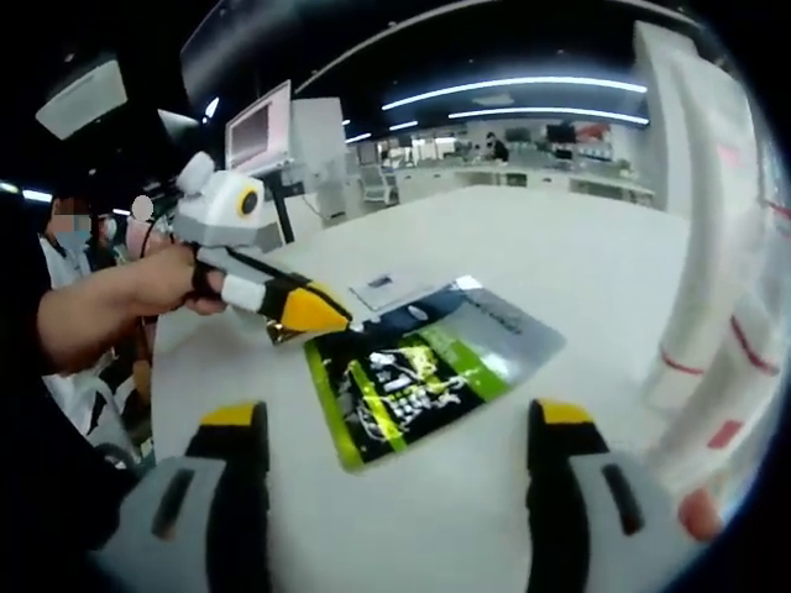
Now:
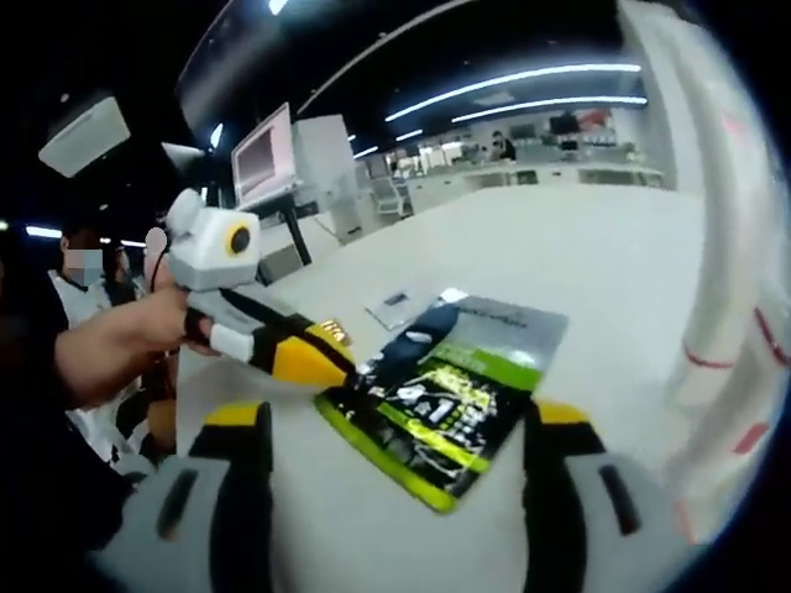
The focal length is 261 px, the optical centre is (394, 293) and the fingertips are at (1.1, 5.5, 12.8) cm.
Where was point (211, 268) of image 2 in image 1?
[223, 226]
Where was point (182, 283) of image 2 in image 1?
[191, 240]
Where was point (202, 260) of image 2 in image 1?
[215, 217]
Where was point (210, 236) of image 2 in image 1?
[225, 196]
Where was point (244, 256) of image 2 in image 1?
[250, 218]
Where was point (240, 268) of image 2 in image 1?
[246, 230]
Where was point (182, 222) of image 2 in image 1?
[195, 183]
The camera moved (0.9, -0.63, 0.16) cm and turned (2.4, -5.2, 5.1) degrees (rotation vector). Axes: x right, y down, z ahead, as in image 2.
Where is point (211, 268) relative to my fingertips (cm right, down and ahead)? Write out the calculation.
Same point in image 1: (223, 226)
Lens distortion: too large to triangulate
Depth by eye ~ 16.1 cm
Right of the camera ~ -13.8 cm
Down from the camera ~ -1.9 cm
Offset = (right, down, depth) - fingertips = (-13.8, -1.9, 16.1) - (1.1, 5.5, 12.8) = (-14.9, -7.4, 3.3) cm
Between the fingers? no
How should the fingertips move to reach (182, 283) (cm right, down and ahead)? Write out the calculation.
Same point in image 1: (191, 240)
Lens distortion: too large to triangulate
Depth by eye ~ 15.6 cm
Right of the camera ~ -16.8 cm
Down from the camera ~ -0.8 cm
Offset = (right, down, depth) - fingertips = (-16.8, -0.8, 15.6) - (1.1, 5.5, 12.8) = (-17.9, -6.3, 2.8) cm
Between the fingers? no
